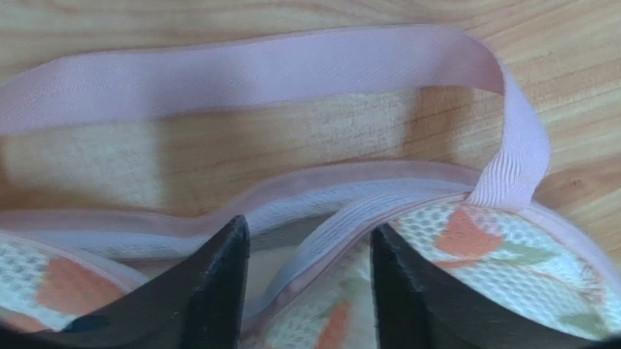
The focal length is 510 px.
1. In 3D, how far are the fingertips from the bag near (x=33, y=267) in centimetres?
approx. 7.5 cm
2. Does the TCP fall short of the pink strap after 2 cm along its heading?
yes
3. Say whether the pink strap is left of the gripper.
yes
